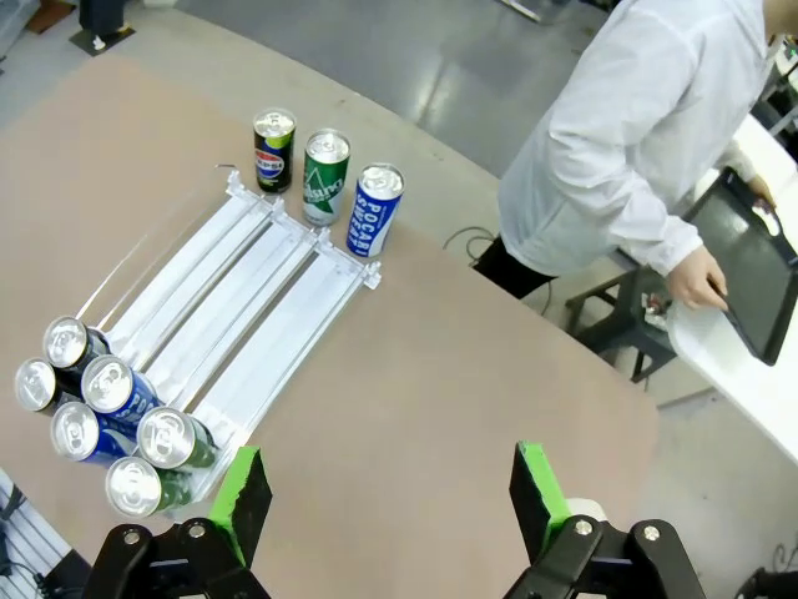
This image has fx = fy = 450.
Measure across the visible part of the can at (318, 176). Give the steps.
Real size ≈ 4.7 cm
Edges: (304, 175), (344, 179)
Size in pixels = √((344 − 304)² + (179 − 175)²) = 40 px
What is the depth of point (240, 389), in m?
0.484
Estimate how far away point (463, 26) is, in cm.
228.1
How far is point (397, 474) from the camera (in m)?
0.494
